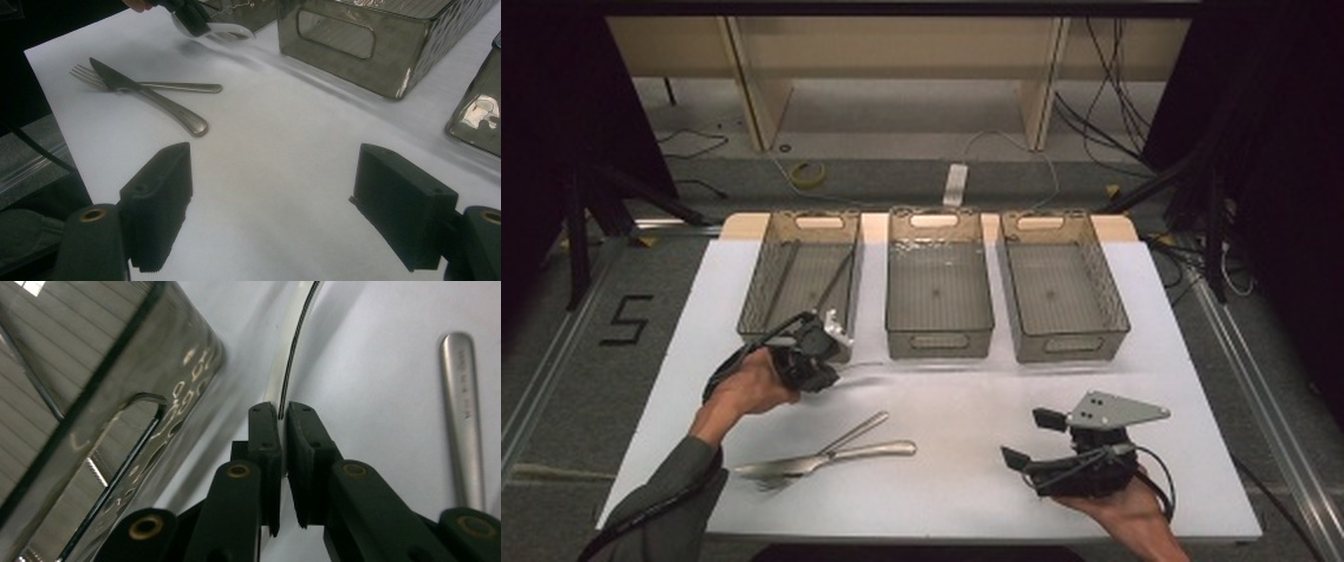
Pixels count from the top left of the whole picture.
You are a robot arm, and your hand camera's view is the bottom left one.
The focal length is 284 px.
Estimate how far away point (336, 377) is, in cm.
13.2
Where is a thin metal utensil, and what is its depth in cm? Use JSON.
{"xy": [293, 333], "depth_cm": 13.3}
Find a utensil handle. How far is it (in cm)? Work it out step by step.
Position in the image: (464, 419)
Edge pixels: (447, 423), (480, 420)
Apparent size = sqrt((480 - 447)^2 + (423 - 420)^2) = 33 px
Actual size: about 1.4 cm
Depth = focal length * actual size / apparent size = 284 * 1.4 / 33 = 12.0 cm
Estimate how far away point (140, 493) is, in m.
0.138
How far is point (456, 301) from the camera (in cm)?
12.7
